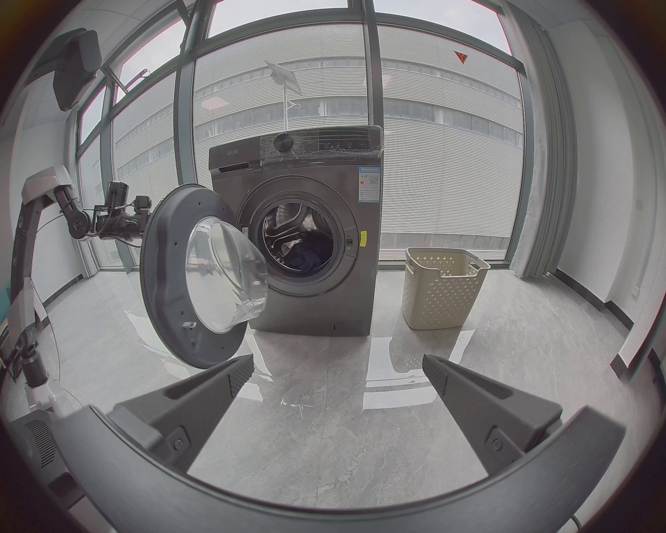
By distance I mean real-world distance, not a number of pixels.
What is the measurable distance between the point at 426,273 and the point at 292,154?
649 mm

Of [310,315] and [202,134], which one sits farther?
[202,134]

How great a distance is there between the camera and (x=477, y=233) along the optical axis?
1.310 meters

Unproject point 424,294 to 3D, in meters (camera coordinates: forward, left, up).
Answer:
(0.726, -0.390, -0.121)

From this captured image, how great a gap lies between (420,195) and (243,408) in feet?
5.182

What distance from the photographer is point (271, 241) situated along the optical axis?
2.148 ft

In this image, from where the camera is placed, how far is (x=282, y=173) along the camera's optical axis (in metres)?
0.515

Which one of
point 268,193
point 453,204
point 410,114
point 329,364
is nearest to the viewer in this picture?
point 268,193

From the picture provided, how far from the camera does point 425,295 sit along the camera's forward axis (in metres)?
0.727

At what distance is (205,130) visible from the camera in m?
1.030

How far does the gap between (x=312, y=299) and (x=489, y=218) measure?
5.360 feet

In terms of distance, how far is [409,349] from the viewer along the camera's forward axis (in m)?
0.722

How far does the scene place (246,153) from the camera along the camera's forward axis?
0.484m

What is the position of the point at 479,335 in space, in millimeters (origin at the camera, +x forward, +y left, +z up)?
(731, -742, -354)

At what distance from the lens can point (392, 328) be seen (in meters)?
0.848

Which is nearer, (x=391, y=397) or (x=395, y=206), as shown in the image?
(x=391, y=397)

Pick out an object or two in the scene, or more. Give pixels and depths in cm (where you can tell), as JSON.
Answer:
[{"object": "clothes", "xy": [305, 252], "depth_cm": 68.6}, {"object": "machine", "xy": [312, 229], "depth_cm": 64.1}, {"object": "open door", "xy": [194, 272]}, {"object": "basket", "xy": [440, 287], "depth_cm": 69.9}]

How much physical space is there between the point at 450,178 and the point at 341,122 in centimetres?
88.5
